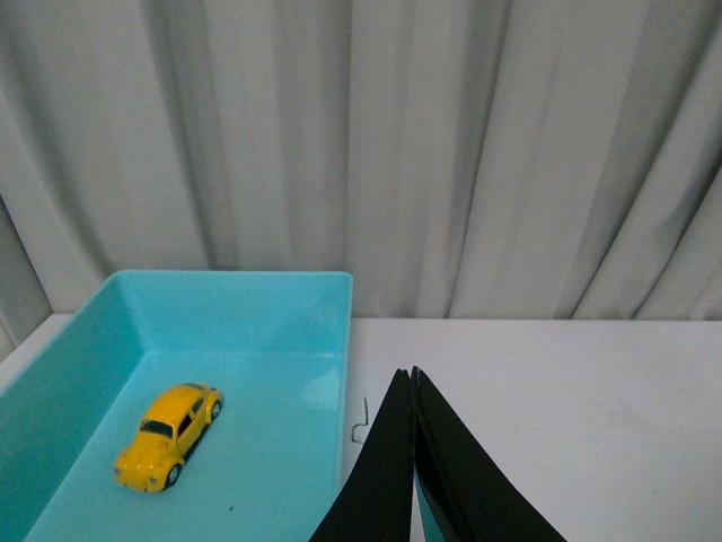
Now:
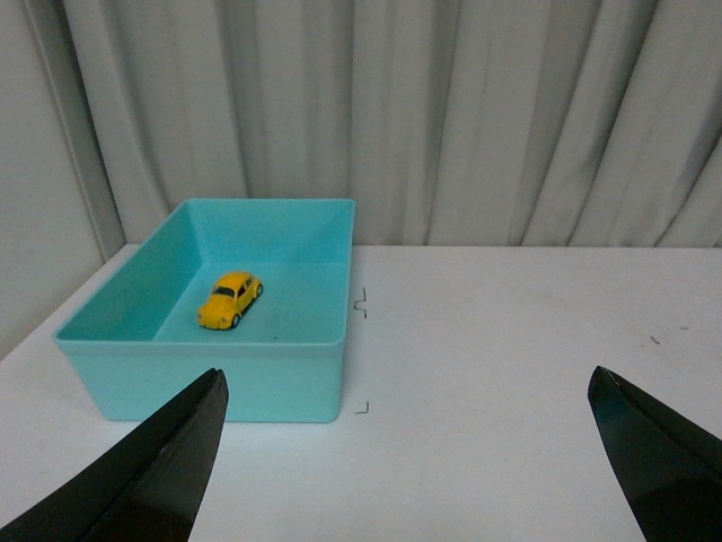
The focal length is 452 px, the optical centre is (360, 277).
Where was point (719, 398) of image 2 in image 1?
out of view
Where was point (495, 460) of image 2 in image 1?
hidden
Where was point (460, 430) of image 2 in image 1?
hidden
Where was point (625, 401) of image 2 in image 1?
on the gripper
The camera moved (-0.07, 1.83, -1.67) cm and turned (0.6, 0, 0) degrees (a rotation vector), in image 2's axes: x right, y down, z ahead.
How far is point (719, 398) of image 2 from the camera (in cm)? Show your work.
In image 1: out of view, so can't triangulate
Depth by eye ≈ 44.9 cm
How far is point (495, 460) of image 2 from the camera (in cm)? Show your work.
In image 1: hidden, so can't triangulate
Depth by eye ≈ 38.5 cm
